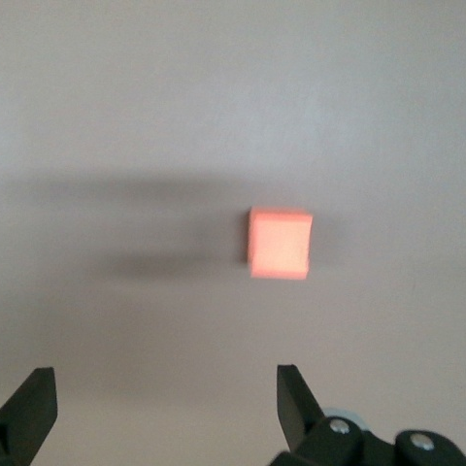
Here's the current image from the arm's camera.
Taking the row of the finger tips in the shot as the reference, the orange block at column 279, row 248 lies above it.
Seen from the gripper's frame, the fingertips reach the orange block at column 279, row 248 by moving 108mm right, 17mm up and 247mm forward.
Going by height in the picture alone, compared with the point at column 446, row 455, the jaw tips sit higher.
